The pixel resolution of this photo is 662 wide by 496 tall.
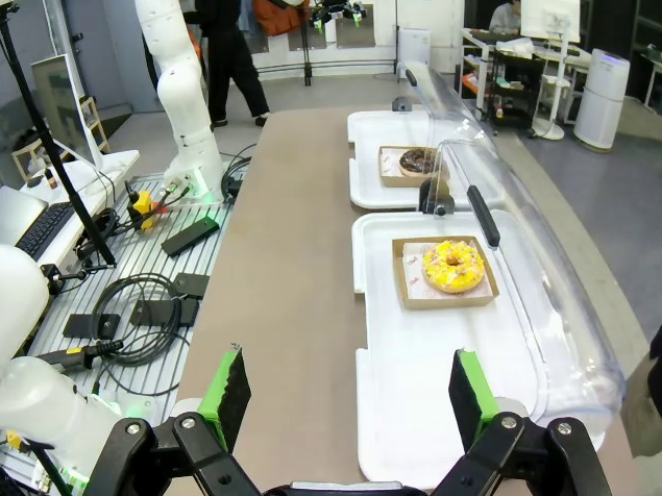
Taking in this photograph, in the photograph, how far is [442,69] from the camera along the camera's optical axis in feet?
12.80

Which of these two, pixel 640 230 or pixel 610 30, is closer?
pixel 640 230

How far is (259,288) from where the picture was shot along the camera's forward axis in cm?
59.1

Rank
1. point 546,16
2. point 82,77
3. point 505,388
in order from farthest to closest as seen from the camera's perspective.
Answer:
point 82,77
point 546,16
point 505,388

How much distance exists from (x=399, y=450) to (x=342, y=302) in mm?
239

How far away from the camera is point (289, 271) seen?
0.61 m

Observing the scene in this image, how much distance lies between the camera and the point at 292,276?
60.4 cm

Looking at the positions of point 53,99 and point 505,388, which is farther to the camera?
point 53,99

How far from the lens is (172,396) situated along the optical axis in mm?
605

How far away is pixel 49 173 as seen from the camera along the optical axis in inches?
43.55

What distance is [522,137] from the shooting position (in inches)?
113.15

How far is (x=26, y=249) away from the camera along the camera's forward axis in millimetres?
817

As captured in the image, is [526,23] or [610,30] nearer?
[526,23]

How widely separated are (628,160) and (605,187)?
78.1 cm

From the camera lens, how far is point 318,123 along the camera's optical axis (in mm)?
1045

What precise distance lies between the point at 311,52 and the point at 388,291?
3.85 metres

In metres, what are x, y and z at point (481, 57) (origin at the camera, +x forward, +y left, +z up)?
(2.814, -1.295, 1.653)

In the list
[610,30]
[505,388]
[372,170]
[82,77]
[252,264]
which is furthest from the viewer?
[82,77]

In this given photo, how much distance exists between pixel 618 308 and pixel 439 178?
5.236ft

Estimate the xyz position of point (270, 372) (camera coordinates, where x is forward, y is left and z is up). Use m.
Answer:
(0.476, 0.080, -0.164)

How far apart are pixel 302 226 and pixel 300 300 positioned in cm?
18.0

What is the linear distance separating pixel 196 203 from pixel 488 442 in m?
1.05

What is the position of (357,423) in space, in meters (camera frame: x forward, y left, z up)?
(0.416, -0.031, -0.208)
